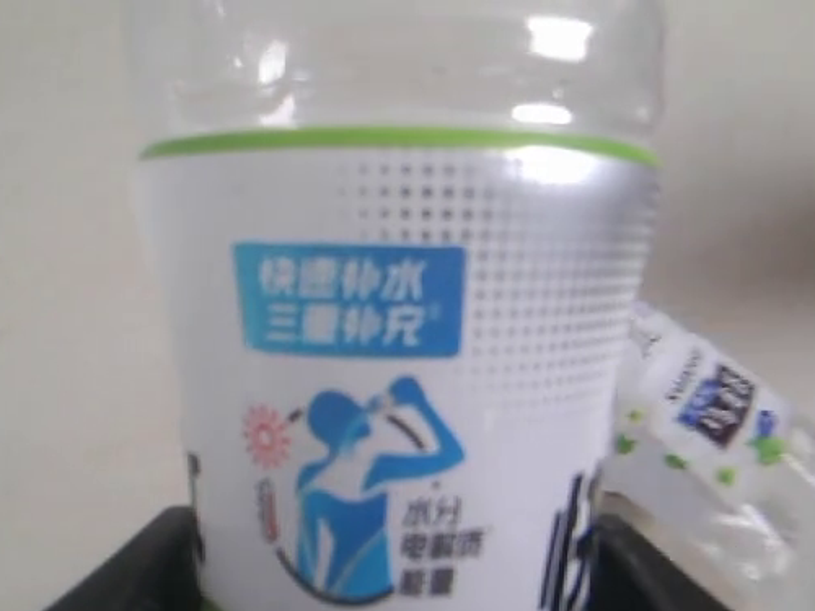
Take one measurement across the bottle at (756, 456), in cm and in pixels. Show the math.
Physical span ≈ 5.5 cm
Edge pixels: (696, 544), (791, 408)
Apparent span = √((791 - 696)² + (544 - 408)²) = 166 px
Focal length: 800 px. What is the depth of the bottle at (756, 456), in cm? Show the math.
Depth = focal length × physical span / apparent span = 800 × 5.5 / 166 = 26.5 cm
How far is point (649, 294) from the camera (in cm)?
33.3
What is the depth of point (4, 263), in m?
0.333
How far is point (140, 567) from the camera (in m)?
0.094
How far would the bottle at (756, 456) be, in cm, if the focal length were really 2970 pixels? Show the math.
Depth = focal length × physical span / apparent span = 2970 × 5.5 / 166 = 98.4 cm
